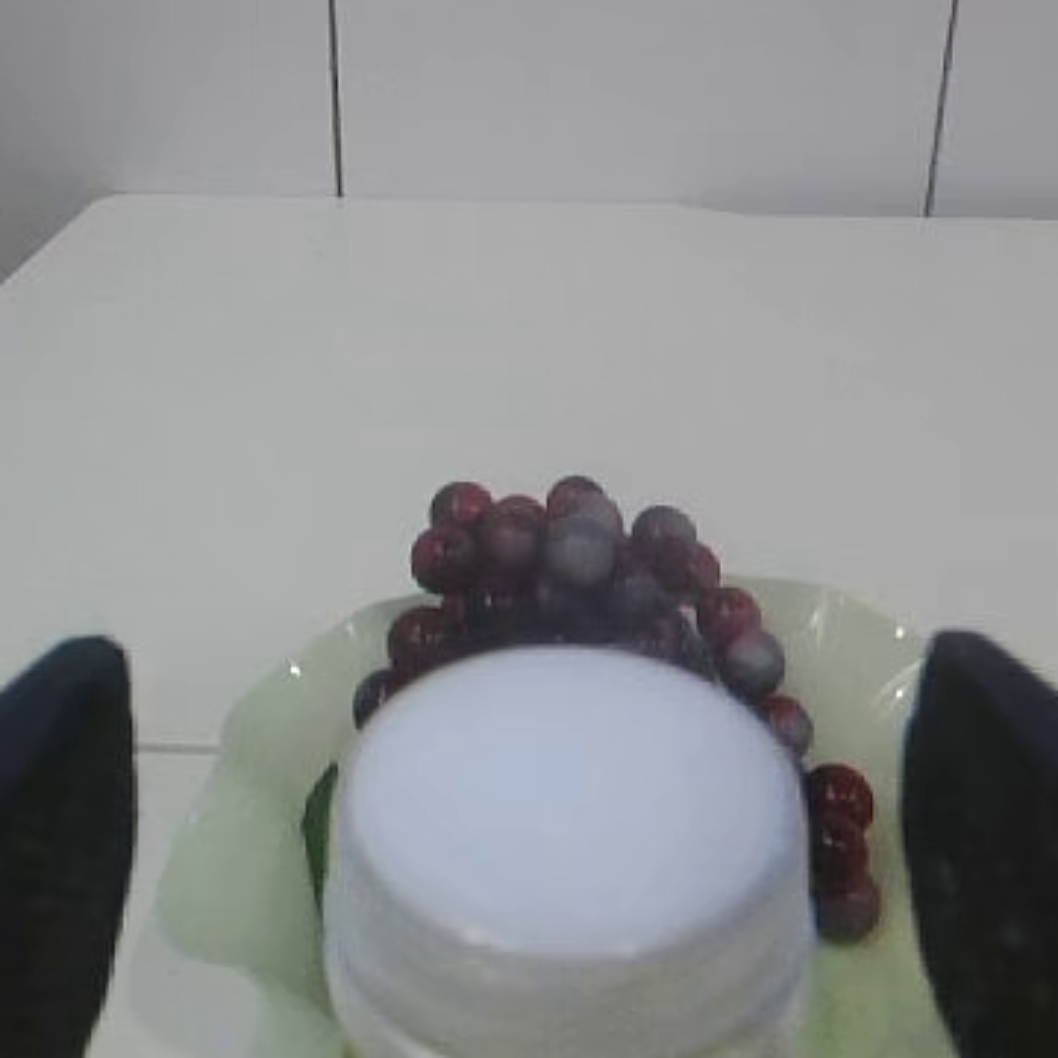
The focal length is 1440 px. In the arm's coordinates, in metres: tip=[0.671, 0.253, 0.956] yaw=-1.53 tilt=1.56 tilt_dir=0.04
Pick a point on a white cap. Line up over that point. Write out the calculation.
White cap: at (571, 824)
Going straight down, the gripper lands at: (517, 768)
Error right in the image ~ 0.004 m
Error up in the image ~ -0.006 m
Image right, in the arm's axes = (cos(yaw), sin(yaw)) = (cos(-1.53), sin(-1.53)) = (0.041, -0.999)
Image up, in the arm's axes = (-sin(yaw), cos(yaw)) = (0.999, 0.041)
Move = error right * image right + error up * image up = 0.004 * (0.041, -0.999) + (-0.006) * (0.999, 0.041) = (-0.006, -0.004) m
New position = tip + move = (0.671, 0.253) + (-0.006, -0.004) = (0.665, 0.249) m
Distance to move = sqrt((-0.006)**2 + (-0.004)**2) = 0.007 m
Lined up to begin with (within 0.02 m)? 0.007 < 0.02, so yes
